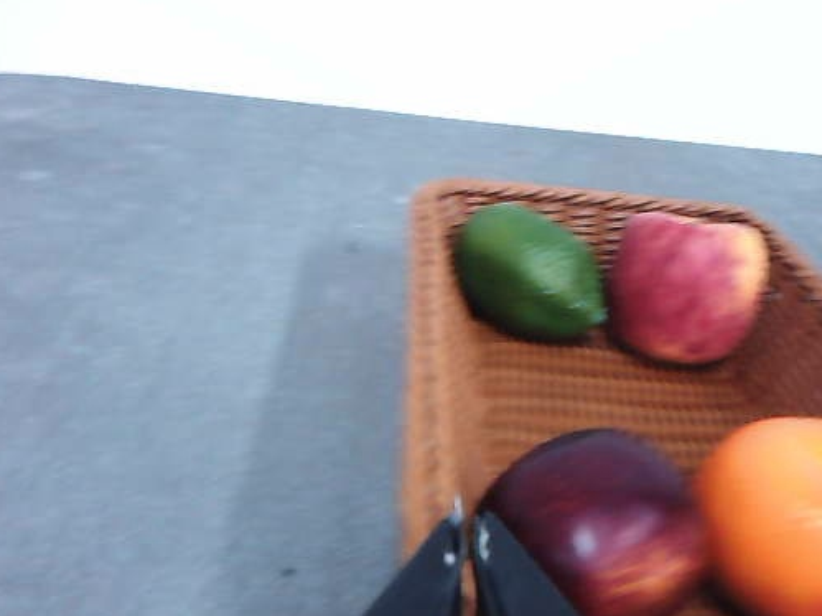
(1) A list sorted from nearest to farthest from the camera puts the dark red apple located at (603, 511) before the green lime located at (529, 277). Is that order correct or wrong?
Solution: correct
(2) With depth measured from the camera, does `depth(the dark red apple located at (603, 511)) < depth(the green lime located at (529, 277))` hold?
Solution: yes
